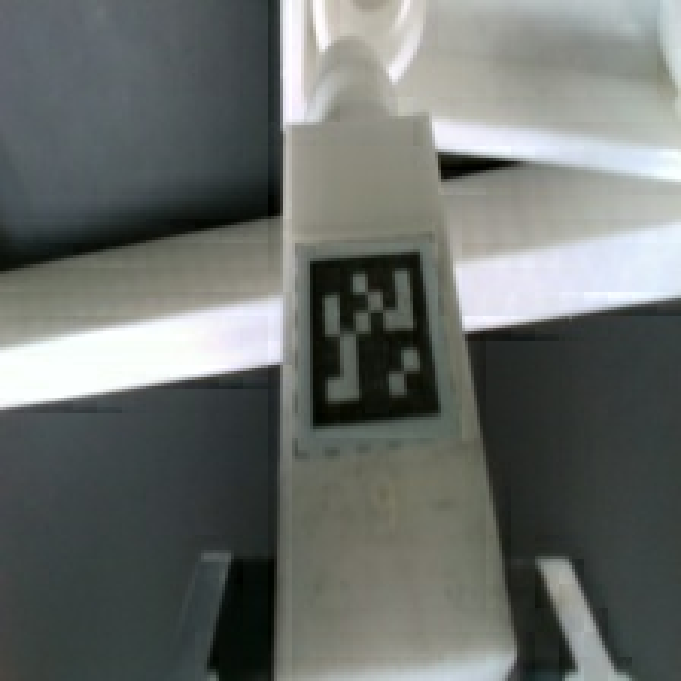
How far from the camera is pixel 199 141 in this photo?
7.44 inches

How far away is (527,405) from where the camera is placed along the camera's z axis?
9.70 inches

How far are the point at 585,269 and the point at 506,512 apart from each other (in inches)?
5.16

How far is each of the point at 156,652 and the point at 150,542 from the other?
0.086 meters

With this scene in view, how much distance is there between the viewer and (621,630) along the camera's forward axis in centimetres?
33.8

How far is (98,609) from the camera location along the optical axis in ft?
1.094

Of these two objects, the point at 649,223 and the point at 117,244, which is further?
the point at 117,244

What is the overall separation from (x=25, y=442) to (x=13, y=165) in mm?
107

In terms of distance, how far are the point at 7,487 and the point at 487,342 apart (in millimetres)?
274

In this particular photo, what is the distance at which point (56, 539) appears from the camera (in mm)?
299

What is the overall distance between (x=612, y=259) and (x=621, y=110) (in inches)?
1.14

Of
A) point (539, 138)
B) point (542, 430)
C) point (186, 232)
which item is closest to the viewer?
point (539, 138)

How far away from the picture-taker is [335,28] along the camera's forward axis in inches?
5.54

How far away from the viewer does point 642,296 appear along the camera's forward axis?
0.178 meters

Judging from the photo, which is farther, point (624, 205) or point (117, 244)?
point (117, 244)

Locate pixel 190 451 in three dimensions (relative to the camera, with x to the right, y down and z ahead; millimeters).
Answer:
(-85, 36, 264)

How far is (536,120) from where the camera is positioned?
16.0 cm

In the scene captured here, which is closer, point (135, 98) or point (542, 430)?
point (135, 98)

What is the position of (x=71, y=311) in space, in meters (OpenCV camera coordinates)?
(-0.110, -0.005, 0.193)

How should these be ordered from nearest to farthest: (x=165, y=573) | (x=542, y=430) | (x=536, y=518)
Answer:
1. (x=542, y=430)
2. (x=536, y=518)
3. (x=165, y=573)

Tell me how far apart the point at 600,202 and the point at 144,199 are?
178mm

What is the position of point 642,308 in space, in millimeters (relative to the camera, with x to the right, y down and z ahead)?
(136, -7, 220)

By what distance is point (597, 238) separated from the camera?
0.169 meters
